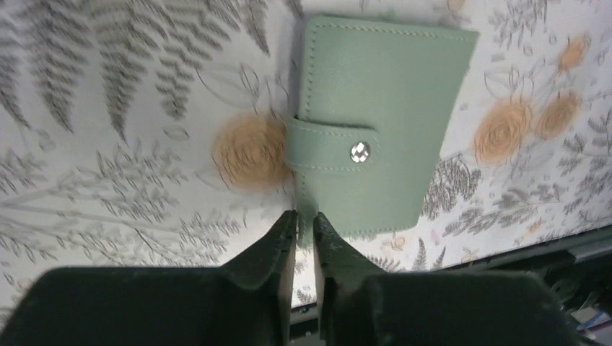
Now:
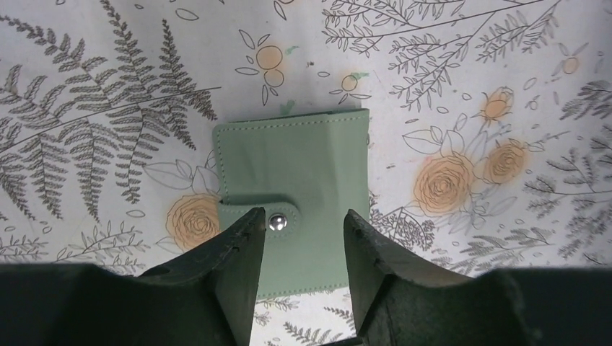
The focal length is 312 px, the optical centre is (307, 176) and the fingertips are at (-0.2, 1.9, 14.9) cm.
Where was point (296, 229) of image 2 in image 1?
[377, 164]
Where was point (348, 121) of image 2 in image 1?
[460, 42]
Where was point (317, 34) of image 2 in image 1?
out of view
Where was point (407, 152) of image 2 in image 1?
[483, 94]
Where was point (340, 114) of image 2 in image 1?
[455, 32]
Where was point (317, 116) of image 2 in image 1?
[434, 29]
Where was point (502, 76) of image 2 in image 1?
[589, 23]
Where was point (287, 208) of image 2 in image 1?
[374, 138]
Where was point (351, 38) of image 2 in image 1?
out of view
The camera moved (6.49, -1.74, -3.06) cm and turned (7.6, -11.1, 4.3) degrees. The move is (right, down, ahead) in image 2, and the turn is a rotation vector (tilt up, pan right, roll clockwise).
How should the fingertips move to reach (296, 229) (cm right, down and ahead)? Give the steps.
In image 1: (377, 164)
Lens distortion: small
Without the rotation = (377, 164) rotated by (-7.6, 11.1, -4.3) degrees = (445, 198)
Shift in x = 445 - 296 = 149 px
Pixels from centre = 445 - 307 = 138 px
Depth = (focal length · move right - pixels from centre · move ahead) / shift = (312 · 6.49 - 138 · (-3.06)) / 149 = (2024.88 - (-422.28)) / 149 = 2447.16 / 149 = 16.4 cm
Right of the camera = (x - centre x) · depth / focal length = (296 - 307) · 16.4 / 312 = -0.6 cm
Down from the camera = (y - centre y) · depth / focal length = (229 - 176) · 16.4 / 312 = 2.8 cm
From the fingertips = (right, down, depth) - fingertips = (-0.6, 2.8, 16.4) - (-0.2, 1.9, 14.9) = (-0.4, 0.9, 1.5) cm
If I closed now, would that point be between the fingertips? maybe
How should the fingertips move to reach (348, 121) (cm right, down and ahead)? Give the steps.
In image 1: (460, 42)
Lens distortion: small
Without the rotation = (460, 42) rotated by (-7.6, 11.1, -4.3) degrees = (523, 62)
Shift in x = 523 - 348 = 175 px
Pixels from centre = 523 - 307 = 216 px
Depth = (focal length · move right - pixels from centre · move ahead) / shift = (312 · 6.49 - 216 · (-3.06)) / 175 = (2024.88 - (-660.96)) / 175 = 2685.84 / 175 = 15.3 cm
Right of the camera = (x - centre x) · depth / focal length = (348 - 307) · 15.3 / 312 = 2.0 cm
Down from the camera = (y - centre y) · depth / focal length = (121 - 176) · 15.3 / 312 = -2.7 cm
From the fingertips = (right, down, depth) - fingertips = (2.0, -2.7, 15.3) - (-0.2, 1.9, 14.9) = (2.2, -4.6, 0.4) cm
If I closed now, would that point be between the fingertips? no
